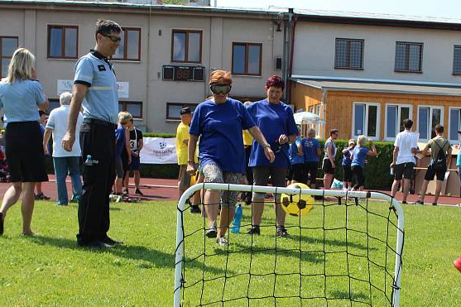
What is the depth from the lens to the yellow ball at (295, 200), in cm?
552.7
